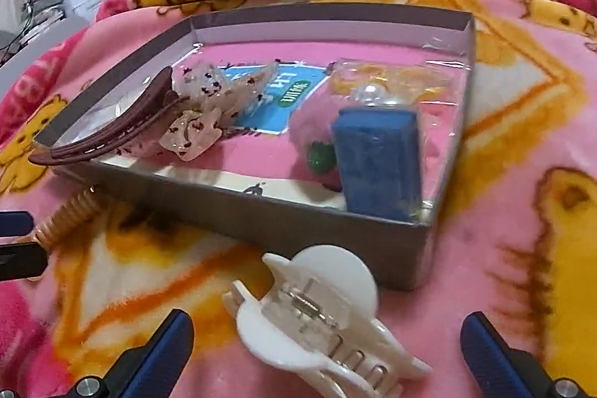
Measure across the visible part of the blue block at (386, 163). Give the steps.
Physical size ≈ 3.2 cm
Opposite edges: (338, 166), (420, 162)
Size in pixels = √((420 − 338)² + (166 − 162)²) = 82 px
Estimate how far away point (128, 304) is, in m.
0.14
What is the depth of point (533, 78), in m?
0.21
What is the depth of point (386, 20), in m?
0.26
